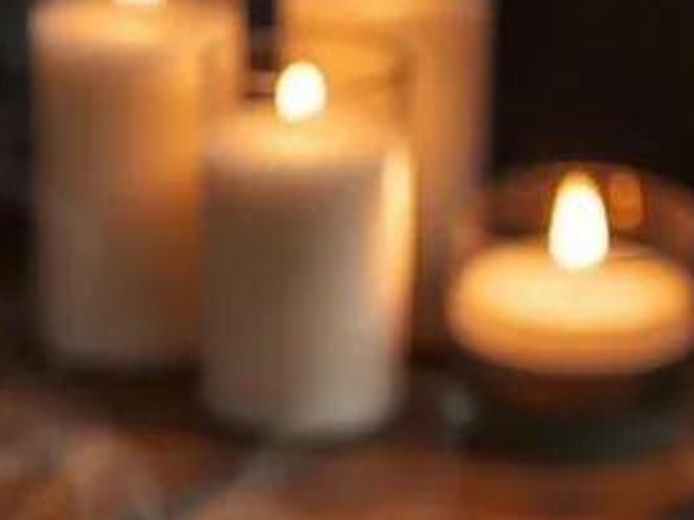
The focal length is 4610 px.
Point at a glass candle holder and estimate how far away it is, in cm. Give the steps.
Location: (311, 249)
Edge pixels: (290, 434), (347, 44)
Size in the image = sqrt((347 - 290)^2 + (434 - 44)^2) = 394 px
Real size ≈ 8.9 cm
Distance from the camera = focal length * real size / size in the image = 4610 * 8.9 / 394 = 104.1 cm
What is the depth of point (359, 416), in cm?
105.1
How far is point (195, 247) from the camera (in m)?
1.09
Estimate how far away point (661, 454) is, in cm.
103.9
